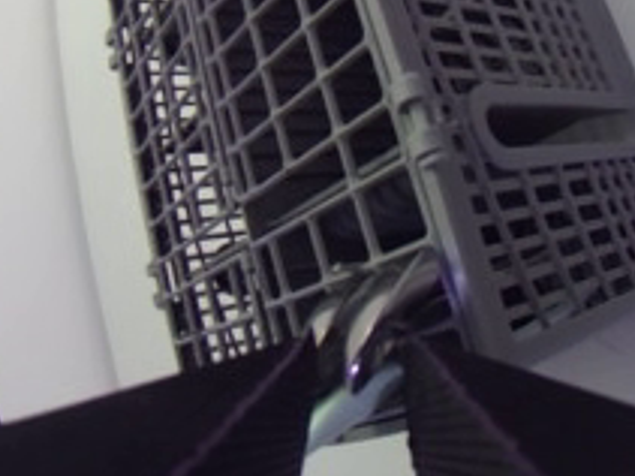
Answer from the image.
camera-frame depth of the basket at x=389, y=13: 5.7 inches
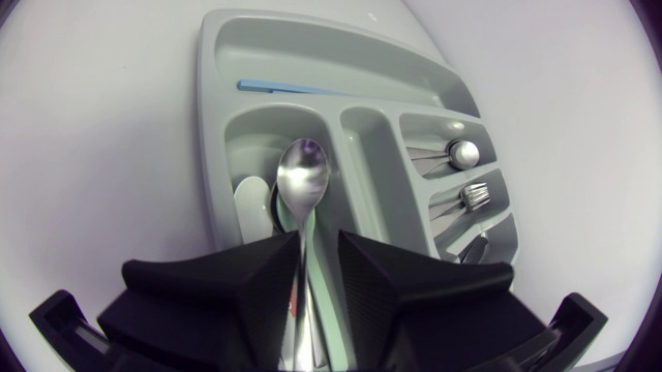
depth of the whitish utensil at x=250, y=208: 4.8 inches
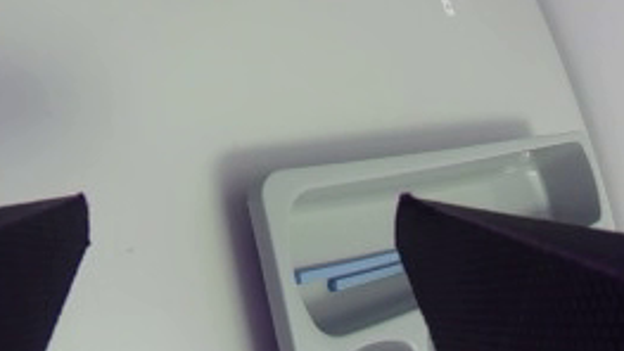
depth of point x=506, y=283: 2.9 inches
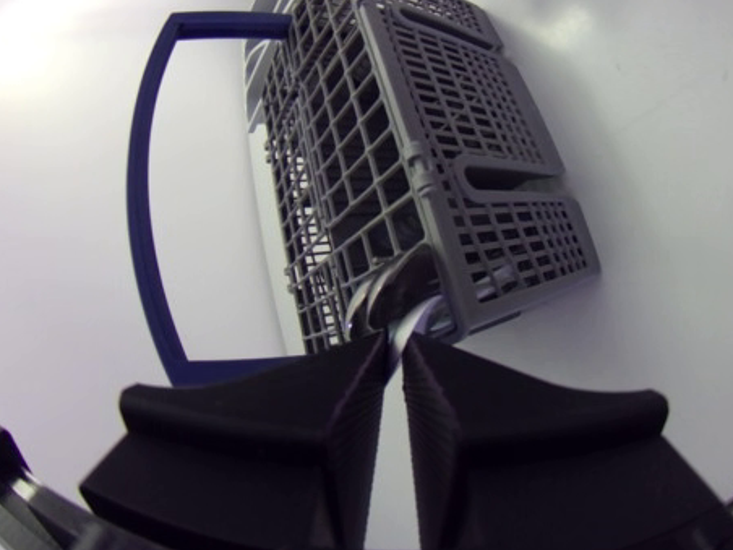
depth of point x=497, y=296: 4.8 inches
